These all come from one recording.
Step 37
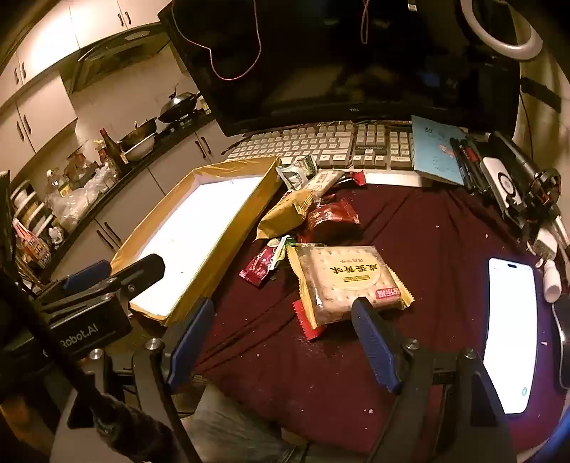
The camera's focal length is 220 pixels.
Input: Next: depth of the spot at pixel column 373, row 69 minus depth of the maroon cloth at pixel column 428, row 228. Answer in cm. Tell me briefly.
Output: by 5.8 cm
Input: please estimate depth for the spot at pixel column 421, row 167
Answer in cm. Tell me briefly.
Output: 25.0 cm, roughly.
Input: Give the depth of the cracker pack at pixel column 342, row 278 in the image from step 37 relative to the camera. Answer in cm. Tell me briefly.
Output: Approximately 17.2 cm.
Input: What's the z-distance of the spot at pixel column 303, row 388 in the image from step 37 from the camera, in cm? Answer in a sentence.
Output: The camera is 15.0 cm from the spot at pixel column 303, row 388 in the image from step 37.
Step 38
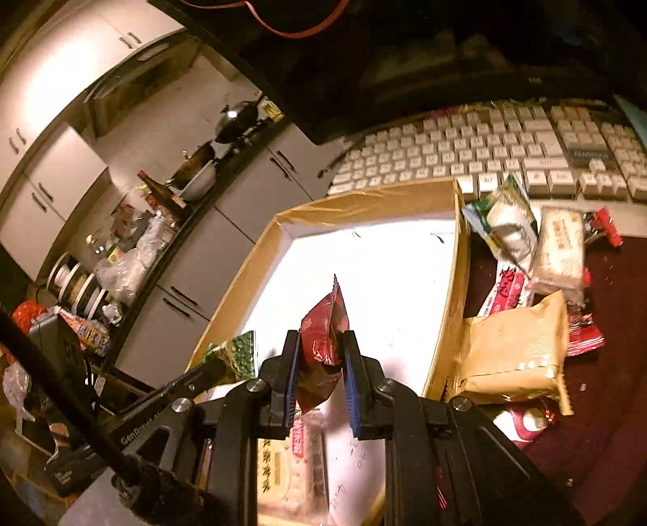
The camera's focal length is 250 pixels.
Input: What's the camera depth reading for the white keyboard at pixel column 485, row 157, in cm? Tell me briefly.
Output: Roughly 17.4 cm.
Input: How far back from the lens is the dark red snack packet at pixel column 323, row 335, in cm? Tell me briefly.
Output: Somewhere near 10.7 cm.
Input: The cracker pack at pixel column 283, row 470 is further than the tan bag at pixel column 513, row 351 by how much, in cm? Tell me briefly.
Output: Approximately 3.8 cm.
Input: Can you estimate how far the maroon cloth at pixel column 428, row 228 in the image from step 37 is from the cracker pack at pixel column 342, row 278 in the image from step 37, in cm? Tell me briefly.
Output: Close to 14.0 cm.
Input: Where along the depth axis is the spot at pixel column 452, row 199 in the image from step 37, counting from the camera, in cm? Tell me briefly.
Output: Estimated at 23.1 cm.
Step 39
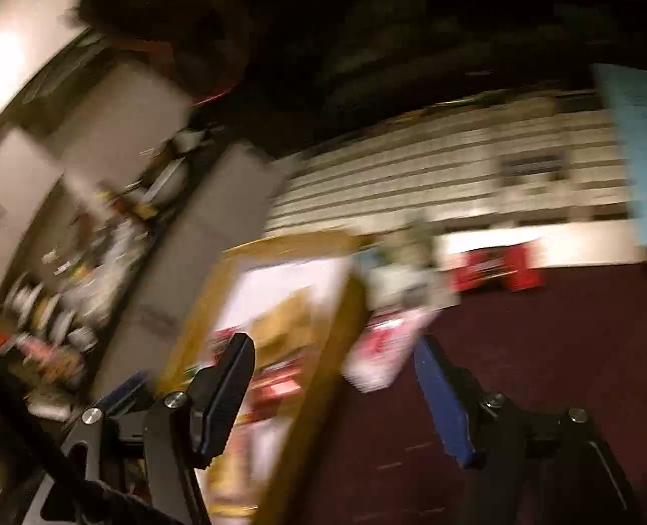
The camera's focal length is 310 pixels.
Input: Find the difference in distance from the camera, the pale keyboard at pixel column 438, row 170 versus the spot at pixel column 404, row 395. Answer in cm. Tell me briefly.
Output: Approximately 5.7 cm.
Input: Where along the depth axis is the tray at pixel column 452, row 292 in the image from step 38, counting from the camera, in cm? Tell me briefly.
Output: Around 12.1 cm.
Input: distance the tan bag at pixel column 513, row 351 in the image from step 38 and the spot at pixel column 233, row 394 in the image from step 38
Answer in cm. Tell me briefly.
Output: It comes to 12.0 cm.
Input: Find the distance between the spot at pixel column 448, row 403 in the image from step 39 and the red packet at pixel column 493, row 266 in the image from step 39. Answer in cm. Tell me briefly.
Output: About 15.9 cm apart.
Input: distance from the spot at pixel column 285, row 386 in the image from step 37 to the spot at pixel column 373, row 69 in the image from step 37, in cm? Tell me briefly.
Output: About 47.1 cm apart.
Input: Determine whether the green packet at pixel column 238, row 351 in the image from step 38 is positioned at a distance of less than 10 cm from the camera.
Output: nope
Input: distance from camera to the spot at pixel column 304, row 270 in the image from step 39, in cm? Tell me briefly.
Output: Approximately 35.7 cm.
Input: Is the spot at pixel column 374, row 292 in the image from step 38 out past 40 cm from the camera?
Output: nope
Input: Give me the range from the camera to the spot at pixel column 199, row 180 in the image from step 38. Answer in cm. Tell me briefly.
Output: Looks like 87.5 cm.
